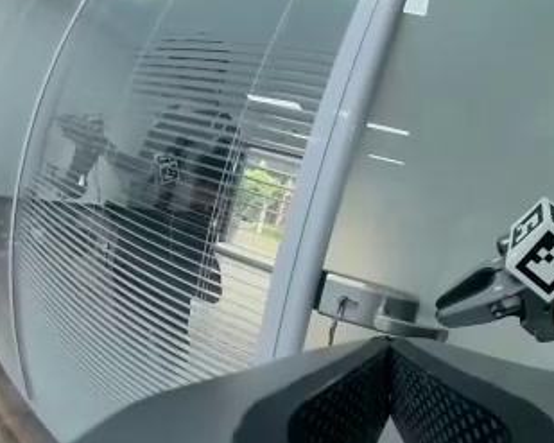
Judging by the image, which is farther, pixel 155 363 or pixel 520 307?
pixel 155 363

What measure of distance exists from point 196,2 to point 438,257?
767 millimetres

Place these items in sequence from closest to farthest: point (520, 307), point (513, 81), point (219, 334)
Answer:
1. point (520, 307)
2. point (513, 81)
3. point (219, 334)

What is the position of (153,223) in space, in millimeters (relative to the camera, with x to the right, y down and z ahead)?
(-253, 5, 583)

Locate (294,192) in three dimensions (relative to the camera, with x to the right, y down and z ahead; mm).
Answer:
(27, -45, 439)

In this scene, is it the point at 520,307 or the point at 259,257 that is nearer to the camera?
the point at 520,307

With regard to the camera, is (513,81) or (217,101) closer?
(513,81)

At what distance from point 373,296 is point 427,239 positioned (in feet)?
0.433

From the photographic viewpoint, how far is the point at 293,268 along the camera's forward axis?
0.442 metres

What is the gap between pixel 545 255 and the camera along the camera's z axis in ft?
0.567

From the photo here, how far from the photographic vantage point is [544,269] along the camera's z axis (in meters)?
0.176

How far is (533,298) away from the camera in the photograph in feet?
0.645

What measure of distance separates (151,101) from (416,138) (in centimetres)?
56.5

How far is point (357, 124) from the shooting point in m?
0.417

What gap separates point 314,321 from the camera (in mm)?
465

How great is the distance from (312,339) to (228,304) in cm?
16.2

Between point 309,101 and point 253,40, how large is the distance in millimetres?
193

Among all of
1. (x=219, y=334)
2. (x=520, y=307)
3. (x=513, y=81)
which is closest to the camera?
(x=520, y=307)

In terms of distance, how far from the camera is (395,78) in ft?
1.350

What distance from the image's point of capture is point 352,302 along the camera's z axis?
43.5 cm

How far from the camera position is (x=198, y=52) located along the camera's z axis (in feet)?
1.812

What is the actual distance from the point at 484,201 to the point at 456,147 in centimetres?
10.5

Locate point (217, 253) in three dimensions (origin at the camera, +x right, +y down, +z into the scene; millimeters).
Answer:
(-106, 57, 513)
